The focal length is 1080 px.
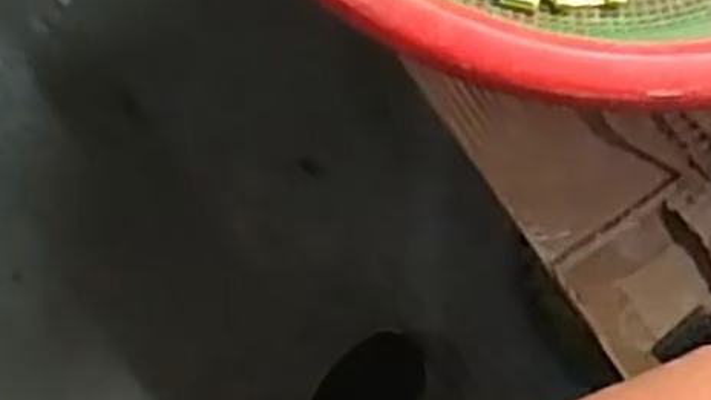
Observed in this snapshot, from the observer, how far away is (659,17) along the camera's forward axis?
566 millimetres

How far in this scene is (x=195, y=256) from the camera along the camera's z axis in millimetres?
1181

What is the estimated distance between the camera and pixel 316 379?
1.172 metres

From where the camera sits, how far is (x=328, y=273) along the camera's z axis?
119.2 cm

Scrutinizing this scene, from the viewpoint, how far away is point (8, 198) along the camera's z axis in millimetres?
1145

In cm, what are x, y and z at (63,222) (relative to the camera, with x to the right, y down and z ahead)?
(-30.8, 2.5, 115.2)

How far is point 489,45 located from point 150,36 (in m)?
0.810

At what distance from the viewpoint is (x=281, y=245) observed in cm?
119.2

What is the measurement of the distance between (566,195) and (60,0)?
751mm

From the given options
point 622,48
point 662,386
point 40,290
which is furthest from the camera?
point 40,290

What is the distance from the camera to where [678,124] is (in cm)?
57.1

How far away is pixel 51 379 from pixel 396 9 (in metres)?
0.838

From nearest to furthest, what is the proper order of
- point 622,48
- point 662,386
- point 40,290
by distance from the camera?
point 662,386 → point 622,48 → point 40,290

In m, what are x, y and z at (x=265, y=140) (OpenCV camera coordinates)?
(-0.098, -0.064, 1.197)

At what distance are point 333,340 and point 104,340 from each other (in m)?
0.243

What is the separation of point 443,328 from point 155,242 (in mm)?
322

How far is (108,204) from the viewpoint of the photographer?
1160 mm

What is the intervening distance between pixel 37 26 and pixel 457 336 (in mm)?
544

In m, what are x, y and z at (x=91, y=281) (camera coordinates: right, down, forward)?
(-0.279, 0.086, 1.149)

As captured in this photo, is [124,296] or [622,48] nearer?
[622,48]

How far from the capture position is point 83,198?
115.6cm

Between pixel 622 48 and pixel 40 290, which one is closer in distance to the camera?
pixel 622 48
